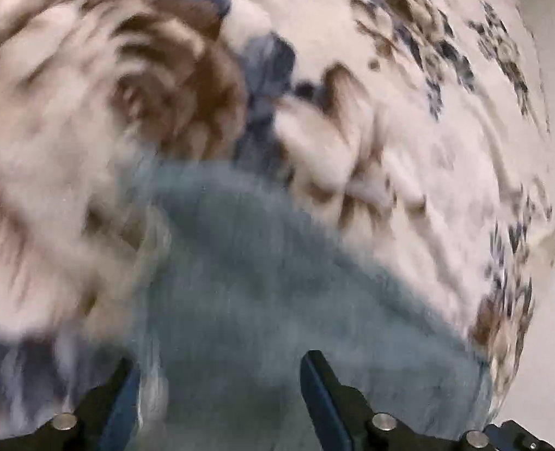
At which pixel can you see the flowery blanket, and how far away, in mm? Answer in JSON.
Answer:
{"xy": [1, 144], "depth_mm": 103}

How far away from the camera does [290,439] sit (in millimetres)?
172

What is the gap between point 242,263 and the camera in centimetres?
16.8

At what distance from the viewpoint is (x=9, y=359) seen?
0.10m

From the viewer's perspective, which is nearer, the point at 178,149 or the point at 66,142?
the point at 66,142

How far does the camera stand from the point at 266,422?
16.9 cm

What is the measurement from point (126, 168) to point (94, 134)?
0.069ft

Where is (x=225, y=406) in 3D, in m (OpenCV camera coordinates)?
(-0.026, 0.099, 0.163)

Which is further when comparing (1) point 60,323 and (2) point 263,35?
(2) point 263,35

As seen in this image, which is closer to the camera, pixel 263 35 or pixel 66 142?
pixel 66 142

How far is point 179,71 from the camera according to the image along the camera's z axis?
144 millimetres

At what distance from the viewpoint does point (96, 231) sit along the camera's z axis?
12.6 cm

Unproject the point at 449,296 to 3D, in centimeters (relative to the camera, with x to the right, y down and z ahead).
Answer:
(15.4, 5.7, 26.3)

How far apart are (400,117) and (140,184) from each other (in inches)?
7.26

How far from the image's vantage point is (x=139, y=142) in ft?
0.44

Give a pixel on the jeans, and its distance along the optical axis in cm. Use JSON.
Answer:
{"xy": [263, 291], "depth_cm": 17.3}

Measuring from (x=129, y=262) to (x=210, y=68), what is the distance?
10.3 cm

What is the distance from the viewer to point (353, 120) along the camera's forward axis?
0.656ft

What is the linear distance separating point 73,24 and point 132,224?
0.341 ft
